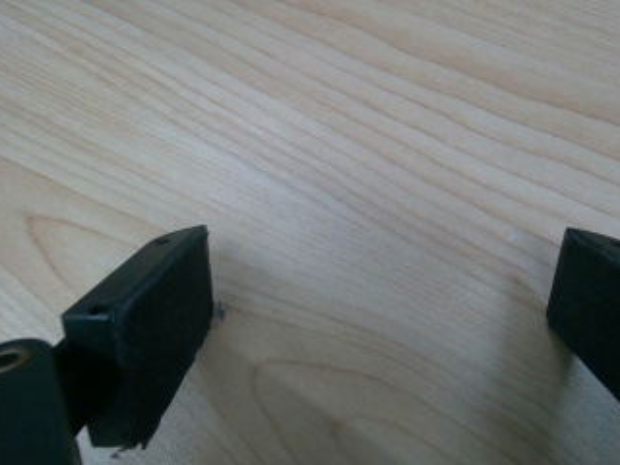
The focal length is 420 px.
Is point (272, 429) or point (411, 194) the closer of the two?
point (272, 429)

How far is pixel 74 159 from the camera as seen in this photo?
0.13 m

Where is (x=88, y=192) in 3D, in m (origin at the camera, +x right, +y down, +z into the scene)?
(-0.062, -0.011, 0.123)

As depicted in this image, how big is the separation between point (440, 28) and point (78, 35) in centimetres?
13.0

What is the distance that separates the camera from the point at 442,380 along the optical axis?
93mm

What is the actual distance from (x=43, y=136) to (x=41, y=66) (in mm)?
33

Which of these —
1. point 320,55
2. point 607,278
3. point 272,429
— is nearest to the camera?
point 607,278

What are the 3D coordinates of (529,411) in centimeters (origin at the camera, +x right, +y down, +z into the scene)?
(4.8, 3.9, 8.8)

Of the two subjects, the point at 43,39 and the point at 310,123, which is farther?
the point at 43,39

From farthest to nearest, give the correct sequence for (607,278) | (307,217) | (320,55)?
(320,55)
(307,217)
(607,278)

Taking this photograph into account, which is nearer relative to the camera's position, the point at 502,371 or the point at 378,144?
the point at 502,371

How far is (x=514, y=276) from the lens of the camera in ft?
0.34

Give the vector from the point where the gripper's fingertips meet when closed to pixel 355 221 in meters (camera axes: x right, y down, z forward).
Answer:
(-0.004, -0.009, 0.002)

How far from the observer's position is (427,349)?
0.10 m

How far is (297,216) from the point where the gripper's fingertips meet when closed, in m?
0.02

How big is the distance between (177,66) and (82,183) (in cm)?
5.1

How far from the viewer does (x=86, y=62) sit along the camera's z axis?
5.85 inches

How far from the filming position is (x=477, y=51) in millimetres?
140

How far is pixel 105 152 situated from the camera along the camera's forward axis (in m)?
0.13

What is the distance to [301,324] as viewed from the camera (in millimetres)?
101

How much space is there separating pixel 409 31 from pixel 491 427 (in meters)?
0.13

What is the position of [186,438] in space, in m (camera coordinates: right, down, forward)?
(-0.026, 0.044, 0.092)

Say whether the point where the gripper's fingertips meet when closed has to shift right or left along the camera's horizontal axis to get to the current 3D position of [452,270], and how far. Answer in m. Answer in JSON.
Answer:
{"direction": "right", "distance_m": 0.020}

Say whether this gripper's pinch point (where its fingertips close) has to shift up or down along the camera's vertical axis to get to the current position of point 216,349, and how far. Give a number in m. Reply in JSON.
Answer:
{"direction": "down", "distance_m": 0.021}

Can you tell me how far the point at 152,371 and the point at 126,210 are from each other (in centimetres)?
6.3

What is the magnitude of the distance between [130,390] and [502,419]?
7.4cm

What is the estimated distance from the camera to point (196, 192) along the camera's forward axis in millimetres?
121
